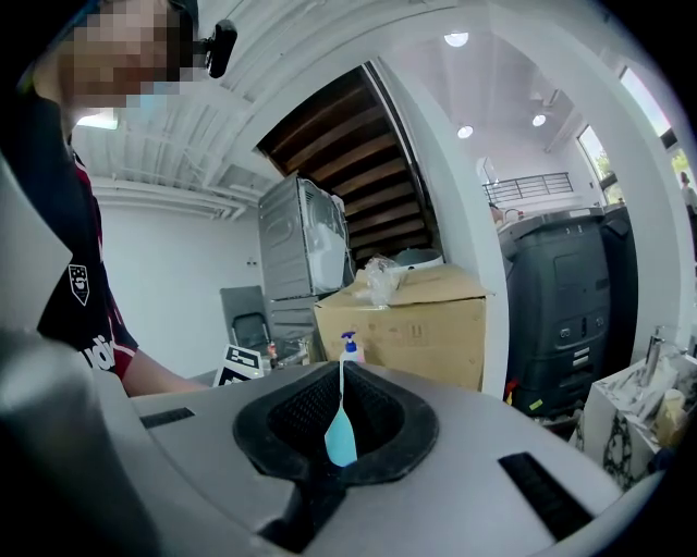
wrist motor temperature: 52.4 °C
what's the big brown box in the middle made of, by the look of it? cardboard
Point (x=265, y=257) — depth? Point (x=265, y=257) is at a depth of 118.0 cm.
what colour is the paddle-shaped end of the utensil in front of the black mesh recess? light teal blue
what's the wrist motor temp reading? 52.4 °C
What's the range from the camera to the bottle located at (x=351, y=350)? The bottle located at (x=351, y=350) lies at roughly 43.5 cm from the camera.
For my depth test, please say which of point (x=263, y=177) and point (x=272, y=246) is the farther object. Seen from the camera, of point (x=263, y=177) and point (x=272, y=246) the further one is point (x=263, y=177).
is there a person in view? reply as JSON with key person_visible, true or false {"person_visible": true}
